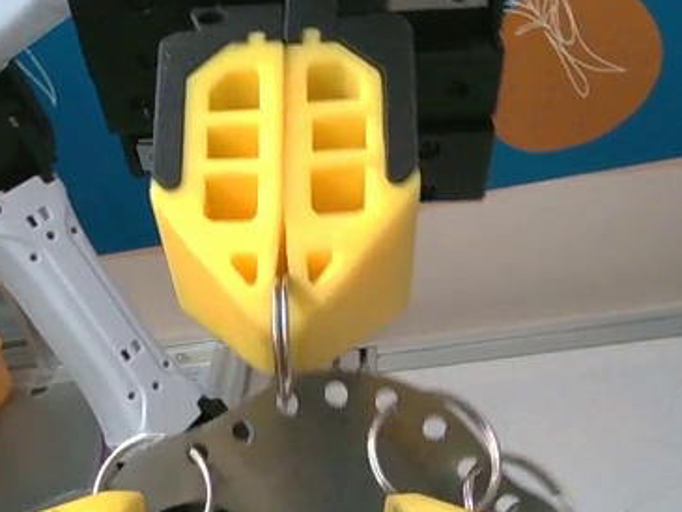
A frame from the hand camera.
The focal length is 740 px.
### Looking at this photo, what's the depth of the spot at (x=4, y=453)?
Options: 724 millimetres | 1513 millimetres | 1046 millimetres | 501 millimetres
724 millimetres

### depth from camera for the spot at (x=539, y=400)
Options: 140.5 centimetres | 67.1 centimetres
67.1 centimetres

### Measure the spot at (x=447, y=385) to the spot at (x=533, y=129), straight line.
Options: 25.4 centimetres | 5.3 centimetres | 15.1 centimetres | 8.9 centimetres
25.4 centimetres

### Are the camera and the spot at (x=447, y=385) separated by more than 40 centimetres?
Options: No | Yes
Yes

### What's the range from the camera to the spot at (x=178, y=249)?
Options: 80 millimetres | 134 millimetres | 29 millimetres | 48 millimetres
134 millimetres

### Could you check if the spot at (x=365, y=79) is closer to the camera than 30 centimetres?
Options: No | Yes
Yes

